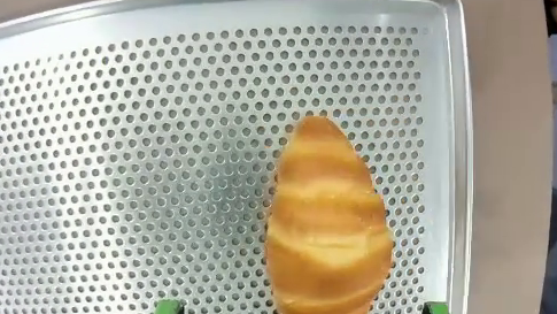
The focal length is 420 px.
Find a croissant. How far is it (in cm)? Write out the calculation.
Location: (327, 243)
Endpoints: (267, 237), (392, 250)
Span in the image = √((392 − 267)² + (250 − 237)²) = 126 px
True span ≈ 6.6 cm
Depth = focal length × true span / span in the image = 420 × 6.6 / 126 = 22.0 cm
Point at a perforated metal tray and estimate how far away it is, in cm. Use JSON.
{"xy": [110, 133], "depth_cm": 22.0}
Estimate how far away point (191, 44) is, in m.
0.22
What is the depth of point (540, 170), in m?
0.27
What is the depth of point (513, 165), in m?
0.27
